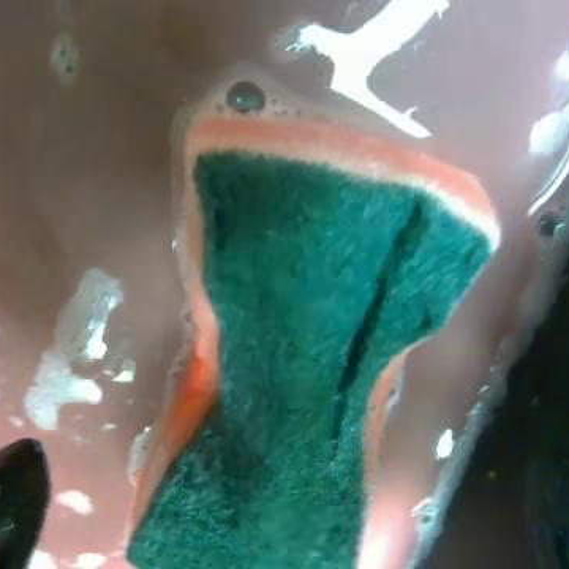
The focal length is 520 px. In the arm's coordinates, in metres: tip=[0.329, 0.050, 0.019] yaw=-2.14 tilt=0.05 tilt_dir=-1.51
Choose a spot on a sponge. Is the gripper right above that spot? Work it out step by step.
Sponge: at (376, 203)
Where the gripper would land: (283, 467)
Offset right in the picture: about 0.013 m
Offset up in the picture: about 0.051 m
Picture right, in the arm's axes = (cos(yaw), sin(yaw)) = (cos(-2.14), sin(-2.14)) = (-0.539, -0.842)
Picture up, in the arm's axes = (-sin(yaw), cos(yaw)) = (0.842, -0.539)
Move = offset right * picture right + offset up * picture up = 0.013 * (-0.539, -0.842) + 0.051 * (0.842, -0.539) = (0.036, -0.038) m
New position = tip + move = (0.329, 0.050) + (0.036, -0.038) = (0.365, 0.012) m
Length of the move = sqrt(0.036^2 + (-0.038)^2) = 0.052 m
Lined up (within 0.02 m)? 0.052 >= 0.02, so no
